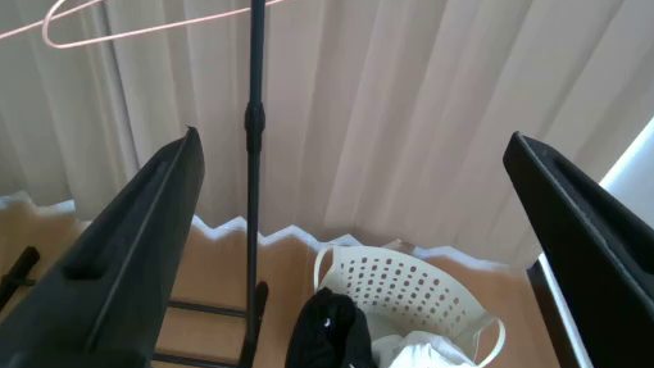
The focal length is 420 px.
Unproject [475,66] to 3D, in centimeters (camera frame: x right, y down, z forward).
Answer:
(36.4, -29.1, 101.8)

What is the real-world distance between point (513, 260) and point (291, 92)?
104.3cm

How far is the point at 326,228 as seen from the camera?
146.6 centimetres

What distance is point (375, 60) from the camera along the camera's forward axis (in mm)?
1020

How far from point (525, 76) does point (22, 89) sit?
4.364ft

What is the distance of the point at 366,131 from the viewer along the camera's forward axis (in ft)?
3.882

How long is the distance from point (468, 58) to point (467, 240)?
735 mm

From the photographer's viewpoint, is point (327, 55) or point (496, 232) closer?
point (327, 55)

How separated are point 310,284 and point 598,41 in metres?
1.055

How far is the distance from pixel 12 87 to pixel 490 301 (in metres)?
1.616

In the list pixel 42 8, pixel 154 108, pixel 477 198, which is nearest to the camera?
pixel 42 8

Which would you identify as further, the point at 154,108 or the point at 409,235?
the point at 409,235

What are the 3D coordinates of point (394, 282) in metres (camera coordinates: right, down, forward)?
(0.192, 0.283, 1.211)

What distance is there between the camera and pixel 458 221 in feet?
4.722

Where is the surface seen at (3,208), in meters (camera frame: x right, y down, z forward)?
(-1.135, 0.085, 1.440)

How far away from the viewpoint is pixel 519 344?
136.8cm

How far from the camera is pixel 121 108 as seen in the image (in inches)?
42.84

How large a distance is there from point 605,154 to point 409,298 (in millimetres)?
690

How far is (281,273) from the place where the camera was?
1417 millimetres

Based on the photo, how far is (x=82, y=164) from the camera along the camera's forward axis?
4.169 ft

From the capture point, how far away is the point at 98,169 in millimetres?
1309

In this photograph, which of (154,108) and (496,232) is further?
(496,232)

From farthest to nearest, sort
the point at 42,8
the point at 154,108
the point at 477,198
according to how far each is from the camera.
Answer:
the point at 477,198
the point at 154,108
the point at 42,8
